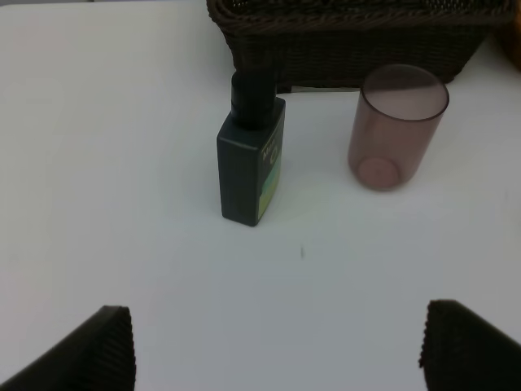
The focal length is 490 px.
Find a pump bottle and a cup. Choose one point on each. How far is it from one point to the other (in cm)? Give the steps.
Pump bottle: pixel (251, 166), depth ≈ 35.4 cm
Cup: pixel (396, 127), depth ≈ 37.8 cm
Gap in the image plane ≈ 11.4 cm
Depth gap = 37.8 - 35.4 = 2.4 cm
Distance = √(gap in the image plane² + depth gap²) = √(11.4² + 2.4²) = 11.6 cm
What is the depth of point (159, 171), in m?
0.460
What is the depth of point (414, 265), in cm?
40.4
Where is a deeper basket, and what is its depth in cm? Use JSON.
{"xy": [341, 40], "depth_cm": 46.6}
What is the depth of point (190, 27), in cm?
60.3
